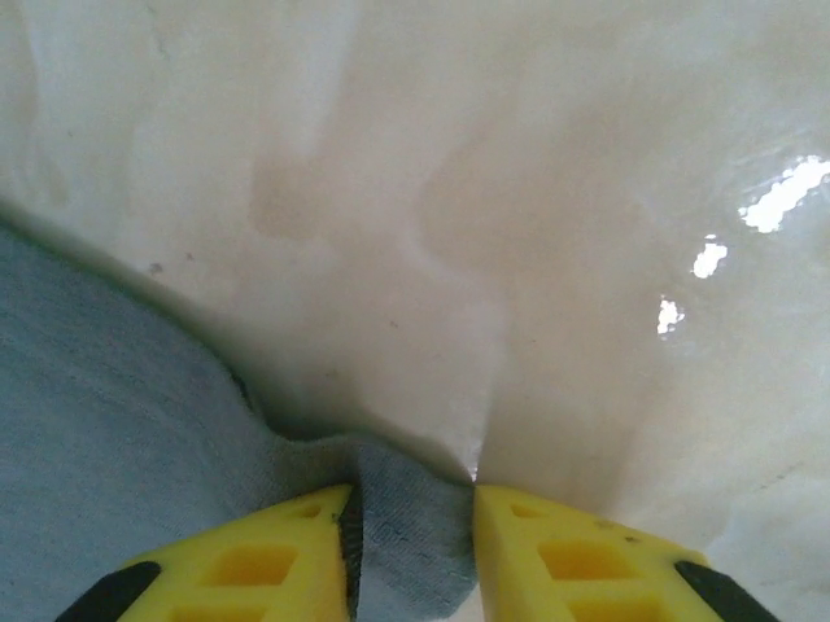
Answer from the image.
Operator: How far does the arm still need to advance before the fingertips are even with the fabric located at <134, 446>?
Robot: About 6 millimeters
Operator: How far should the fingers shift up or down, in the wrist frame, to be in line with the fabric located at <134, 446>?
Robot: Up: 9 millimeters
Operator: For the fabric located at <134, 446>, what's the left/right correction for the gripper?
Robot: Left: 53 millimeters
